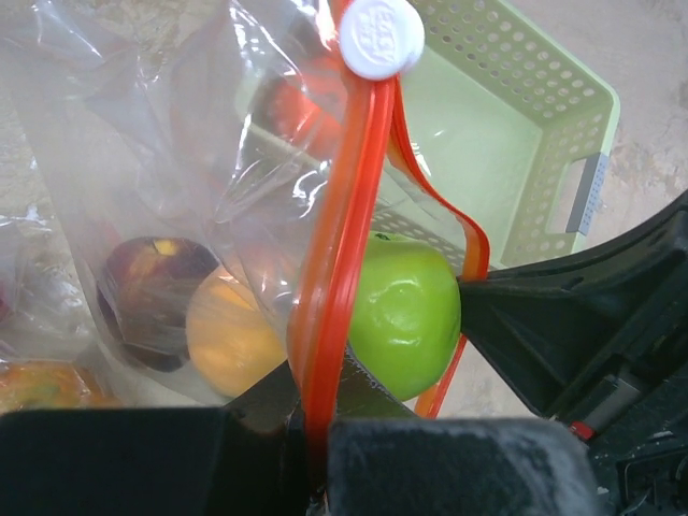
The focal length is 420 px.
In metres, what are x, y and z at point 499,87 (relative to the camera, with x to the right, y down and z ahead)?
(0.154, -0.179, 0.427)

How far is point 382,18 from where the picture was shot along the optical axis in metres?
0.07

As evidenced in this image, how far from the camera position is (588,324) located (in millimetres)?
158

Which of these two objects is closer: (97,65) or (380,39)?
(380,39)

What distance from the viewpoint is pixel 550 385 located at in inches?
7.01

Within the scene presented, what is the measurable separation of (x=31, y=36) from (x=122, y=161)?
0.332ft

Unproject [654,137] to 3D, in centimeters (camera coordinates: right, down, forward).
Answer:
(38.7, -15.8, 52.4)

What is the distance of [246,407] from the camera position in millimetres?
76

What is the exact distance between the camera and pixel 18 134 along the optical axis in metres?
0.28

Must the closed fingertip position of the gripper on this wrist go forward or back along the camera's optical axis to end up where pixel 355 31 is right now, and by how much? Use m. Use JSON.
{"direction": "back", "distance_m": 0.075}

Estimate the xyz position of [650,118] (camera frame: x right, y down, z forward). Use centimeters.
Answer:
(38.3, -18.2, 52.4)

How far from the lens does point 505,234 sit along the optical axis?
42.5cm

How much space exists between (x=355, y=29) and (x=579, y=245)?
0.35 meters

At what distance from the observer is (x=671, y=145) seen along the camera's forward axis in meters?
0.54

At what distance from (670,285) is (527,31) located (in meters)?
0.33

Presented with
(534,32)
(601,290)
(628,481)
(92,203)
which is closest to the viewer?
(601,290)

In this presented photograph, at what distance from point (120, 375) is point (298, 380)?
0.24m

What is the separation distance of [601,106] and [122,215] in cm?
42.6

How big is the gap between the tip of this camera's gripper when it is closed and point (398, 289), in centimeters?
3.4

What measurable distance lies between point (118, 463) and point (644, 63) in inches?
27.14

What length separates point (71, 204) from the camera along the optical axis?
292 millimetres

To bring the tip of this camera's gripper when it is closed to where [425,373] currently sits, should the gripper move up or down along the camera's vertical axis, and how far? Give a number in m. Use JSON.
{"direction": "down", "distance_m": 0.020}

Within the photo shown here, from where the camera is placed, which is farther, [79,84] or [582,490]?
[79,84]

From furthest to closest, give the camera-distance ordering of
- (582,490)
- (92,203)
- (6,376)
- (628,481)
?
(628,481) > (92,203) > (6,376) > (582,490)

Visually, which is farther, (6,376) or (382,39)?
(6,376)

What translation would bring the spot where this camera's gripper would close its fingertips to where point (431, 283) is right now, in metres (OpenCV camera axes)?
(0.042, -0.016, 0.024)

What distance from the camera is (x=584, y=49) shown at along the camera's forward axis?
1.610ft
